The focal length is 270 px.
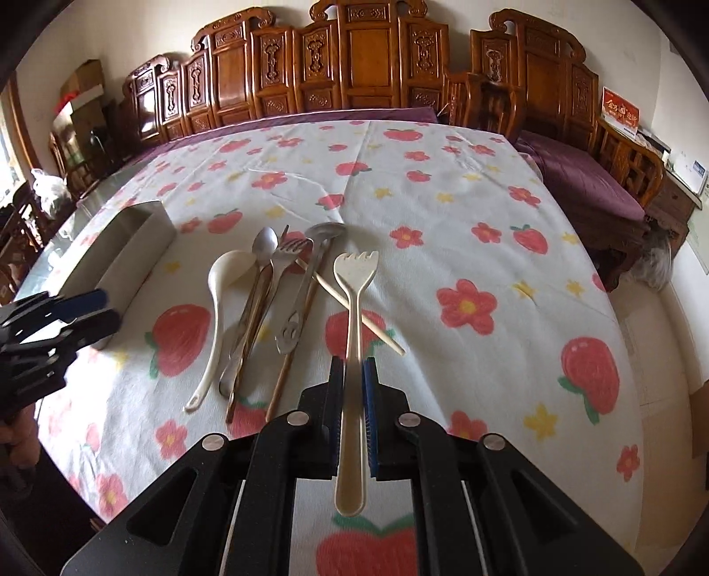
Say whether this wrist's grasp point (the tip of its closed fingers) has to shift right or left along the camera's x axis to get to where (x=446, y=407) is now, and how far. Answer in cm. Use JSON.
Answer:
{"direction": "right", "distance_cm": 6.3}

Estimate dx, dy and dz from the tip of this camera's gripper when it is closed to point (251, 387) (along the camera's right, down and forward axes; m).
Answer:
(-0.077, 0.029, 0.057)

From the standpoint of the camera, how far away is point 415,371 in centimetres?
18.7

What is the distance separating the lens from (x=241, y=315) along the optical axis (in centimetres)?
22.7

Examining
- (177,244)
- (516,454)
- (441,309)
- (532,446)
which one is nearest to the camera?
(516,454)

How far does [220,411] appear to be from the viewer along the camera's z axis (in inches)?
6.86

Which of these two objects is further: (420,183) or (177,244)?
(420,183)

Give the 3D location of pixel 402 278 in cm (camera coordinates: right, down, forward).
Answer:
(4.4, -1.9, 24.1)

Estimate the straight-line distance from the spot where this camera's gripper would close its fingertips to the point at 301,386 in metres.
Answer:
0.073

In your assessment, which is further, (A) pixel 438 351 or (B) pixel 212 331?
(B) pixel 212 331

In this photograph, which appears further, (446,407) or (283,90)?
(283,90)

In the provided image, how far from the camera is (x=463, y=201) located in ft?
1.026

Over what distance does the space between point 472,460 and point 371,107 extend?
4.280ft

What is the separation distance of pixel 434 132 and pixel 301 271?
0.459 m

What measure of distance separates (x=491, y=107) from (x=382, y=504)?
3.309 feet

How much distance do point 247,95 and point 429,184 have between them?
126.3cm

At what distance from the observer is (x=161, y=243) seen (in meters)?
0.288

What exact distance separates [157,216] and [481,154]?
0.534m

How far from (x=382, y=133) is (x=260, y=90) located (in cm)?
99.6

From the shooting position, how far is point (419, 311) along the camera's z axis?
0.716 ft

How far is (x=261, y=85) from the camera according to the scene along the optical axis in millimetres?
972

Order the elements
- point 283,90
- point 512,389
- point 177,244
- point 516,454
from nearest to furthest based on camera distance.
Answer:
point 516,454 → point 512,389 → point 177,244 → point 283,90

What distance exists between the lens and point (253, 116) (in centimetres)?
108.7

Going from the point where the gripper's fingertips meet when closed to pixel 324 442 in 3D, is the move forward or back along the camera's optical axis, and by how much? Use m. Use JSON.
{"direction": "back", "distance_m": 0.056}

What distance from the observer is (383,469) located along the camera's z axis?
2.59 inches

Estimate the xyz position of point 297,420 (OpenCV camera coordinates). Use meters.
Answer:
(-0.017, 0.038, 0.078)

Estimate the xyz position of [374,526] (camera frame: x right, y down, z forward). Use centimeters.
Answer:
(1.3, 13.9, 12.4)
